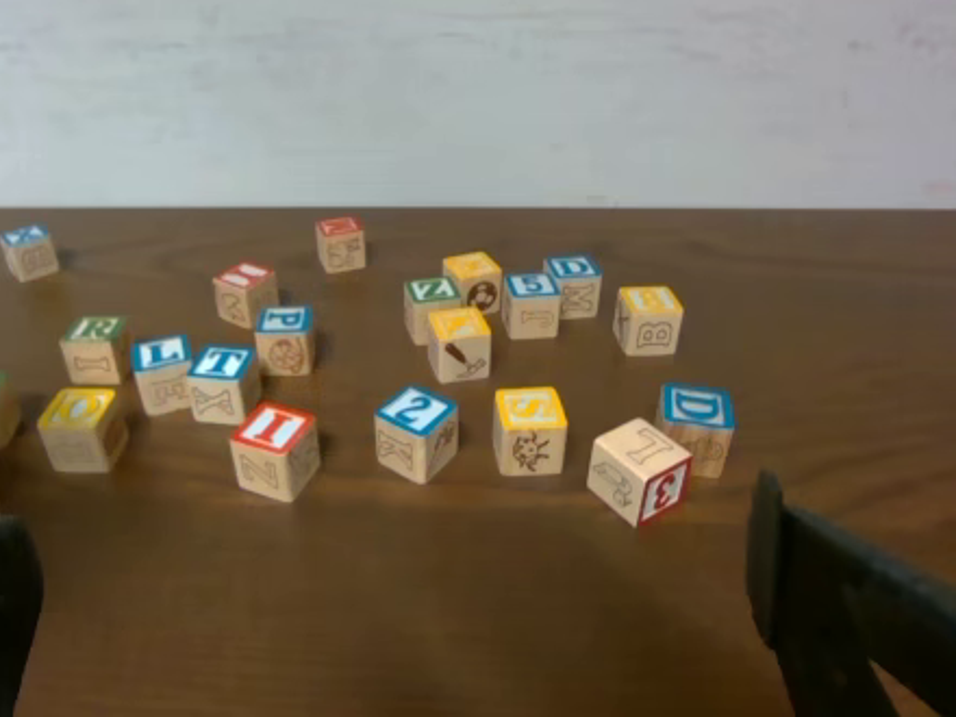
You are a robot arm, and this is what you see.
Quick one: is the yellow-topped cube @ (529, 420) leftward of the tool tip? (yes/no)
no
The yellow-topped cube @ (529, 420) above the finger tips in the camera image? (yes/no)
yes
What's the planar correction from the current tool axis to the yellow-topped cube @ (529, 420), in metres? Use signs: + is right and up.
0.062, -0.102
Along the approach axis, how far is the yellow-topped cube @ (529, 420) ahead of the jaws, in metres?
0.202
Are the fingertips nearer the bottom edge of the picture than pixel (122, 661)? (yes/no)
no
